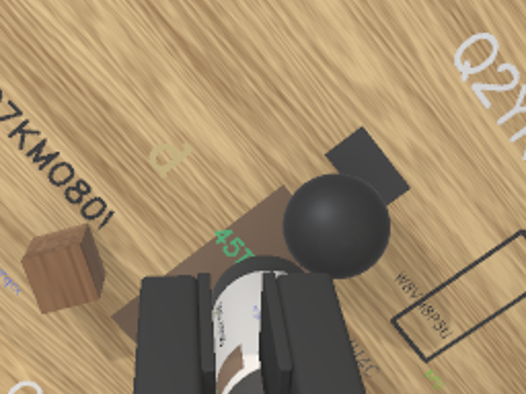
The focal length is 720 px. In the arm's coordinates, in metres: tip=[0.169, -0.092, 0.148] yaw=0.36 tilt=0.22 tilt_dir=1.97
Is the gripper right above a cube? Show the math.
Cube: pixel (64, 269)
Going straight down, the gripper lands at: (212, 144)
Error right in the image ≈ -0.056 m
Error up in the image ≈ -0.042 m
Image right, in the arm's axes = (cos(yaw), sin(yaw)) = (cos(0.36), sin(0.36)) = (0.936, 0.352)
Image up, in the arm's axes = (-sin(yaw), cos(yaw)) = (-0.352, 0.936)
Move = error right * image right + error up * image up = -0.056 * (0.936, 0.352) + (-0.042) * (-0.352, 0.936) = (-0.038, -0.059) m
Target = tip + move = (0.169, -0.092) + (-0.038, -0.059) = (0.131, -0.151) m
Distance to move = sqrt((-0.038)^2 + (-0.059)^2) = 0.070 m
Lined up (within 0.02 m)? 0.070 >= 0.02, so no
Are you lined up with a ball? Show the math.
Ball: pixel (335, 226)
Going straight down, the gripper lands at: (212, 144)
Error right in the image ≈ 0.042 m
Error up in the image ≈ -0.020 m
Image right, in the arm's axes = (cos(yaw), sin(yaw)) = (cos(0.36), sin(0.36)) = (0.936, 0.352)
Image up, in the arm's axes = (-sin(yaw), cos(yaw)) = (-0.352, 0.936)
Move = error right * image right + error up * image up = 0.042 * (0.936, 0.352) + (-0.020) * (-0.352, 0.936) = (0.046, -0.004) m
Target = tip + move = (0.169, -0.092) + (0.046, -0.004) = (0.215, -0.096) m
Distance to move = sqrt(0.046^2 + (-0.004)^2) = 0.046 m
Lined up (within 0.02 m)? 0.046 >= 0.02, so no
